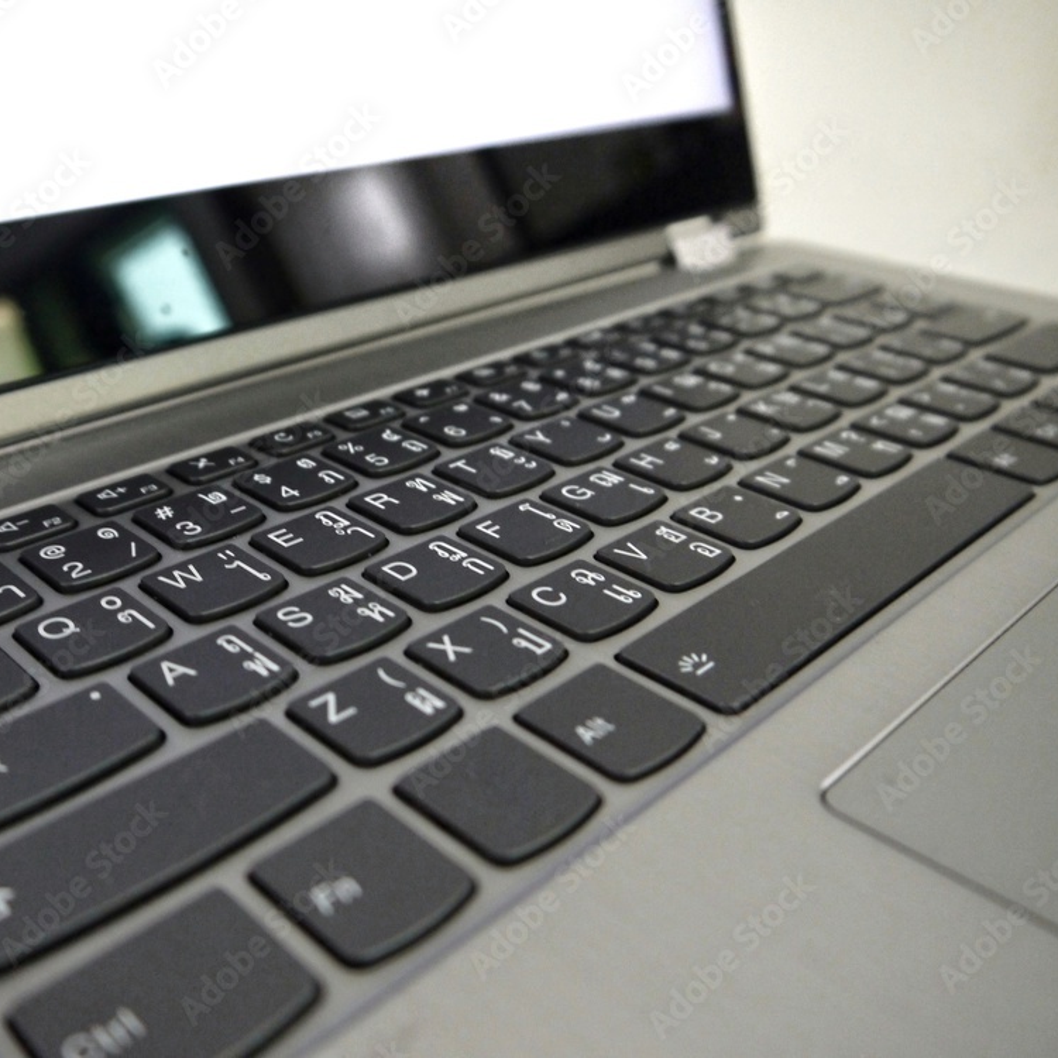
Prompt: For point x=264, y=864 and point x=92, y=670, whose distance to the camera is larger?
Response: point x=92, y=670

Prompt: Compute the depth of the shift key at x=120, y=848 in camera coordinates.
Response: around 0.104 m

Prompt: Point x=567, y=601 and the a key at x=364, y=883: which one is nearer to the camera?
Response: the a key at x=364, y=883

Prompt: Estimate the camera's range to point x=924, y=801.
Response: around 0.118 m

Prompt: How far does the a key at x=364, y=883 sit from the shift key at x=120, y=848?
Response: around 0.020 m

